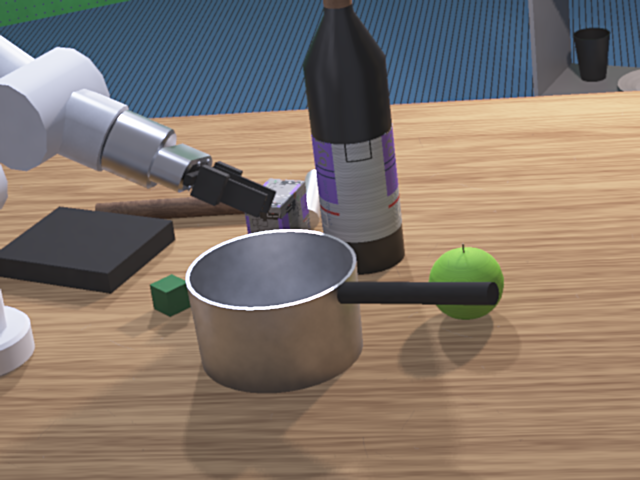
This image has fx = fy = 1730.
the box at (x=85, y=249) depth (from camera):
196 centimetres
greater camera distance (the pot at (x=299, y=328), the spot at pixel (x=70, y=235)):
the spot at pixel (x=70, y=235)
the bottle at (x=354, y=139) camera depth:
182 centimetres
the spot at pixel (x=577, y=467) range from camera:
151 centimetres
real distance the spot at pixel (x=202, y=134) to the box at (x=85, y=249):
39 centimetres
camera depth of the block at (x=170, y=295):
184 centimetres
measured depth of the spot at pixel (x=11, y=342):
177 centimetres
